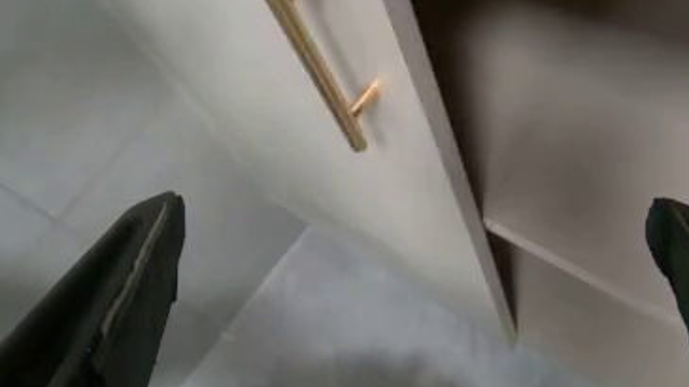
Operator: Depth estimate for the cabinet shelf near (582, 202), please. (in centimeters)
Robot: I'd estimate 51.6 cm.
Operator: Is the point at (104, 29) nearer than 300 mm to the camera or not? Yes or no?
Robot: no
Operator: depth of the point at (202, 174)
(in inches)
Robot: Close to 32.0 in.
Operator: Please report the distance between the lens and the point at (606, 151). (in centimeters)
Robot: Approximately 53.0 cm.
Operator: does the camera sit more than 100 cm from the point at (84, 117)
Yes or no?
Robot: no
